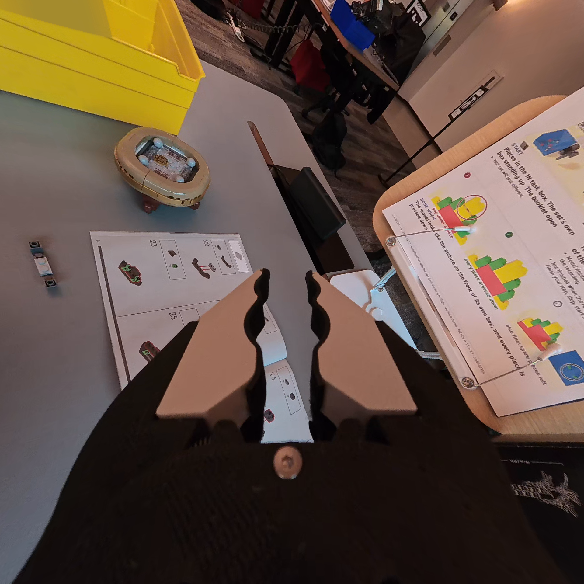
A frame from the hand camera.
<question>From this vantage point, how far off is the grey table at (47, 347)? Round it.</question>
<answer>8 inches from the camera.</answer>
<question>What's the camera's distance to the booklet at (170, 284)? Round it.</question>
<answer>It's about 11 inches away.</answer>
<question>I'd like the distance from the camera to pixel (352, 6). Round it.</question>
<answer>Its depth is about 63 inches.</answer>
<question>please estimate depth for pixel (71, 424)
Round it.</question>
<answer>I'd say 8 inches.</answer>
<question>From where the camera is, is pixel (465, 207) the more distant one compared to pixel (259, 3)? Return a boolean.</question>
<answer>false</answer>
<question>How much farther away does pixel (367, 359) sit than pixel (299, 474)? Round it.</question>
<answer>Close to 1 inch.</answer>
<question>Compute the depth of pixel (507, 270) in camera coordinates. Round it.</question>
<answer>Close to 11 inches.</answer>
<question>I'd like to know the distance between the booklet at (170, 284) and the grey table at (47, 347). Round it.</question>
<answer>It comes to 4 inches.</answer>
